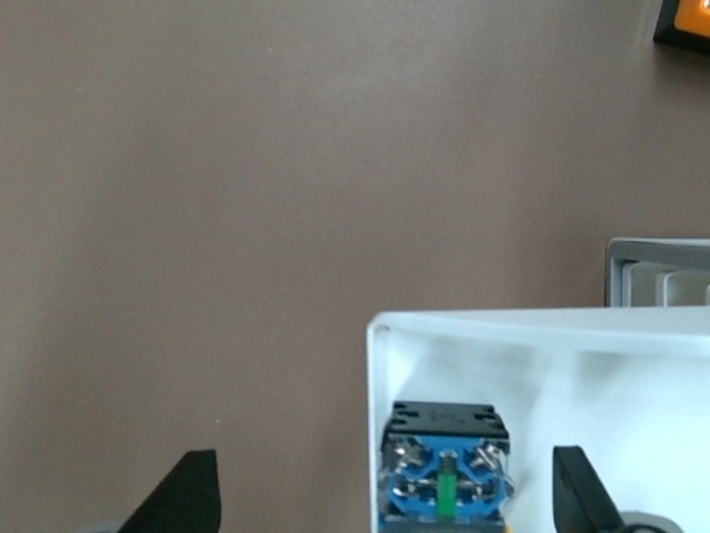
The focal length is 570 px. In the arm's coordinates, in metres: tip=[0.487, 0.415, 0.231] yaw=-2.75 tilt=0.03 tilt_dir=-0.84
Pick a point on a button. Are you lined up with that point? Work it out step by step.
Button: at (447, 483)
Going straight down, the gripper lands at: (386, 458)
Gap right in the image ≈ 0.017 m
Gap up in the image ≈ -0.001 m
Image right, in the arm's axes = (cos(yaw), sin(yaw)) = (cos(-2.75), sin(-2.75)) = (-0.924, -0.382)
Image up, in the arm's axes = (-sin(yaw), cos(yaw)) = (0.382, -0.924)
Move = gap right × image right + gap up × image up = 0.017 × (-0.924, -0.382) + (-0.001) × (0.382, -0.924) = (-0.016, -0.006) m
New position = tip + move = (0.487, 0.415) + (-0.016, -0.006) = (0.471, 0.409) m
Length of the move = √((-0.016)² + (-0.006)²) = 0.017 m
Lined up (within 0.02 m)? 0.017 < 0.02, so yes
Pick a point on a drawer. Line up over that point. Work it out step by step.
Drawer: at (613, 336)
Going straight down, the gripper lands at: (386, 458)
Gap right in the image ≈ 0.060 m
Gap up in the image ≈ 0.038 m
Image right, in the arm's axes = (cos(yaw), sin(yaw)) = (cos(-2.75), sin(-2.75)) = (-0.924, -0.382)
Image up, in the arm's axes = (-sin(yaw), cos(yaw)) = (0.382, -0.924)
Move = gap right × image right + gap up × image up = 0.060 × (-0.924, -0.382) + 0.038 × (0.382, -0.924) = (-0.041, -0.058) m
New position = tip + move = (0.487, 0.415) + (-0.041, -0.058) = (0.446, 0.357) m
Length of the move = √((-0.041)² + (-0.058)²) = 0.071 m
Lined up before the move (within 0.02 m)? 0.071 ≥ 0.02, so no
